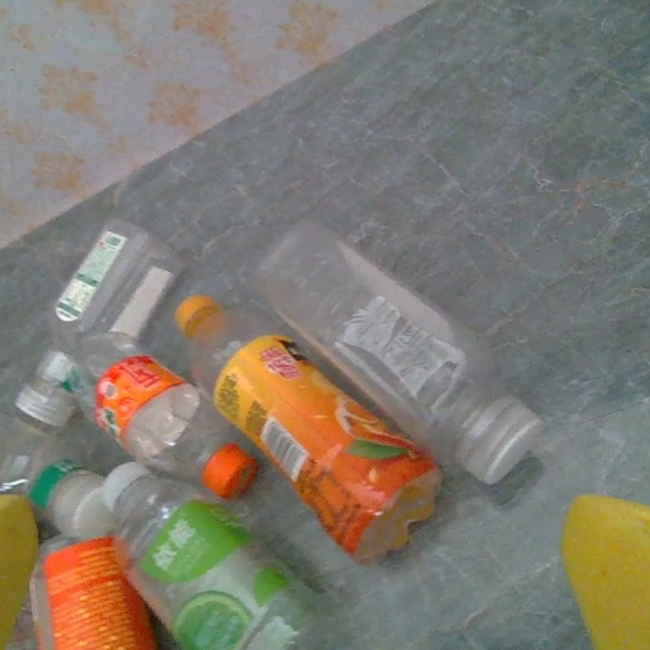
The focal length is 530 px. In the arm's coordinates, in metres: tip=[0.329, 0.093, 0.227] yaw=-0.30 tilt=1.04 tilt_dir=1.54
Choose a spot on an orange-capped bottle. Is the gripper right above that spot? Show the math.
Orange-capped bottle: pixel (367, 481)
Going straight down, the gripper lands at: (476, 587)
Error right in the picture ~ -0.033 m
Error up in the picture ~ 0.042 m
Picture right, in the arm's axes = (cos(yaw), sin(yaw)) = (cos(-0.30), sin(-0.30)) = (0.955, -0.296)
Picture up, in the arm's axes = (-sin(yaw), cos(yaw)) = (0.296, 0.955)
Move = error right * picture right + error up * picture up = -0.033 * (0.955, -0.296) + 0.042 * (0.296, 0.955) = (-0.019, 0.050) m
Target = tip + move = (0.329, 0.093) + (-0.019, 0.050) = (0.310, 0.143) m
Distance to move = sqrt((-0.019)**2 + 0.050**2) = 0.053 m
Lined up (within 0.02 m)? 0.053 >= 0.02, so no
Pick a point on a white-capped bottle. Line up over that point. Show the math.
White-capped bottle: pixel (419, 364)
Going straight down, the gripper lands at: (476, 587)
Error right in the picture ~ 0.002 m
Error up in the picture ~ 0.085 m
Picture right, in the arm's axes = (cos(yaw), sin(yaw)) = (cos(-0.30), sin(-0.30)) = (0.955, -0.296)
Picture up, in the arm's axes = (-sin(yaw), cos(yaw)) = (0.296, 0.955)
Move = error right * picture right + error up * picture up = 0.002 * (0.955, -0.296) + 0.085 * (0.296, 0.955) = (0.027, 0.081) m
Target = tip + move = (0.329, 0.093) + (0.027, 0.081) = (0.356, 0.174) m
Distance to move = sqrt(0.027**2 + 0.081**2) = 0.085 m
Lined up already (within 0.02 m)? 0.085 >= 0.02, so no
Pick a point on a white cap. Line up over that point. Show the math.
White cap: pixel (123, 474)
Going straight down, the gripper lands at: (476, 587)
Error right in the picture ~ -0.194 m
Error up in the picture ~ 0.067 m
Picture right, in the arm's axes = (cos(yaw), sin(yaw)) = (cos(-0.30), sin(-0.30)) = (0.955, -0.296)
Picture up, in the arm's axes = (-sin(yaw), cos(yaw)) = (0.296, 0.955)
Move = error right * picture right + error up * picture up = -0.194 * (0.955, -0.296) + 0.067 * (0.296, 0.955) = (-0.165, 0.121) m
Target = tip + move = (0.329, 0.093) + (-0.165, 0.121) = (0.164, 0.214) m
Distance to move = sqrt((-0.165)**2 + 0.121**2) = 0.205 m
Lined up already (within 0.02 m)? 0.205 >= 0.02, so no
